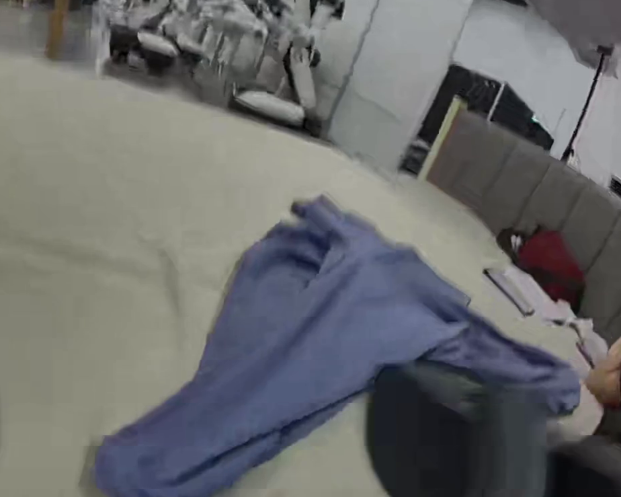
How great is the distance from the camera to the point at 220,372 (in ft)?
0.94

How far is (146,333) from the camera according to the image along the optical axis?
0.942 ft

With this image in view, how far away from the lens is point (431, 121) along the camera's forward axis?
472.1 centimetres

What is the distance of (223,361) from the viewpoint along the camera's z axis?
0.30 m

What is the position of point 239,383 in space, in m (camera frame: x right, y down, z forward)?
(-0.049, 0.106, 0.286)

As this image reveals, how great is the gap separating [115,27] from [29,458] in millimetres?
3897

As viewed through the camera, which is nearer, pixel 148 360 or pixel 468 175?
pixel 148 360

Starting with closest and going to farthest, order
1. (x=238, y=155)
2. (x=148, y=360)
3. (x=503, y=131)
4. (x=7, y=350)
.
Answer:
(x=7, y=350)
(x=148, y=360)
(x=238, y=155)
(x=503, y=131)

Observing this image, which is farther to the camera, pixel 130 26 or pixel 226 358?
pixel 130 26

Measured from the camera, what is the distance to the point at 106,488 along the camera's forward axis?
0.563ft

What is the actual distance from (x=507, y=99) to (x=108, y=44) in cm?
451.0

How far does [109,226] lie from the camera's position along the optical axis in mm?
372

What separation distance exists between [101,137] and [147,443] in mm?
523

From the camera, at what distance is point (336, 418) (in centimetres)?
32.0

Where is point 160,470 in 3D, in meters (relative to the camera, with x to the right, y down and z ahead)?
(-0.079, 0.140, 0.200)

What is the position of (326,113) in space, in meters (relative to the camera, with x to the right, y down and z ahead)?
(0.206, -1.341, 3.764)

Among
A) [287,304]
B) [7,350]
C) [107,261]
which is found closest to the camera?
[7,350]

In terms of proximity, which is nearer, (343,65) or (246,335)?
(246,335)

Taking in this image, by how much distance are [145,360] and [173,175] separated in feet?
1.20

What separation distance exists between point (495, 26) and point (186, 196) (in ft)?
27.33

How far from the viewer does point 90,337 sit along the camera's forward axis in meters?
0.25

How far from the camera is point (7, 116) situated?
44.5 centimetres

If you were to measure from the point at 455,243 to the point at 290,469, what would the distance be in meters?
0.87
